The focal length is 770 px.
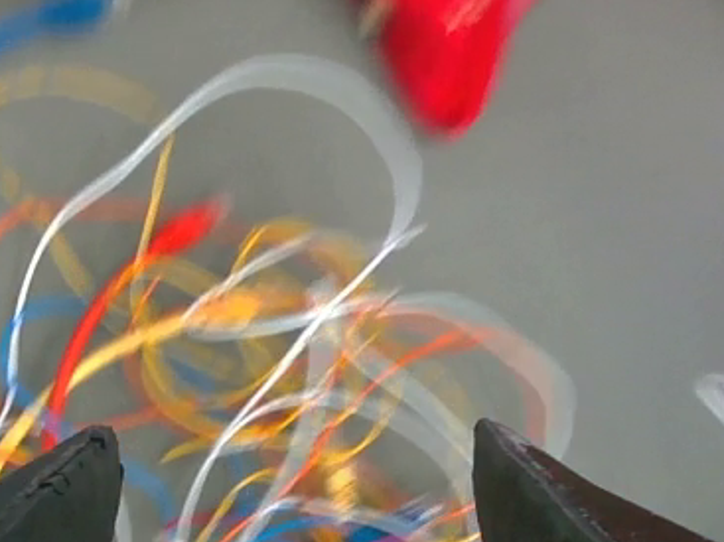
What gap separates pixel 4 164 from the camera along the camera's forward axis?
0.294m

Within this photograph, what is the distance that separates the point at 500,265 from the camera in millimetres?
412

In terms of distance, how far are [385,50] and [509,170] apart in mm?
93

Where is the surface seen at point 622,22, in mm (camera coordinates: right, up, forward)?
(161, 154, 514)

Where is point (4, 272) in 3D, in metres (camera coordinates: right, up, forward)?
(-0.136, 0.000, 0.283)

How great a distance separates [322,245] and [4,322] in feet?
0.474

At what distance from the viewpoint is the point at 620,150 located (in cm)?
48.4

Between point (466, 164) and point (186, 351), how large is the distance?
0.187m

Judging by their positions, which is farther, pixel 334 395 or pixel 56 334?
pixel 334 395

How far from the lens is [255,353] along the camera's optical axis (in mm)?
327

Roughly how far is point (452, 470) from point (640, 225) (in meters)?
0.204

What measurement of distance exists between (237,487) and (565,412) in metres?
0.189

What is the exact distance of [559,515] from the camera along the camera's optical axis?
10.0 cm

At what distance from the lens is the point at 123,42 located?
0.334 m

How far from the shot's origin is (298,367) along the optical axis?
0.336 m

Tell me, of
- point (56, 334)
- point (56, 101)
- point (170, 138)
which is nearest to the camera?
point (56, 334)

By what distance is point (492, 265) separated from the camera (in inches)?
16.14

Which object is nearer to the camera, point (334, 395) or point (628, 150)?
point (334, 395)

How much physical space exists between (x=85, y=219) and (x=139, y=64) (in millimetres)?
77

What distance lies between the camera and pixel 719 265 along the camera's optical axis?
507 mm

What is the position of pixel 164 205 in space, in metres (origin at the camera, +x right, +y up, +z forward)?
(-0.084, 0.027, 0.324)

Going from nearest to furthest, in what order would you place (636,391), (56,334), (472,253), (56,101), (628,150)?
(56,334) < (56,101) < (472,253) < (636,391) < (628,150)

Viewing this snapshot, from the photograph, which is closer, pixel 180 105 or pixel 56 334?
pixel 56 334
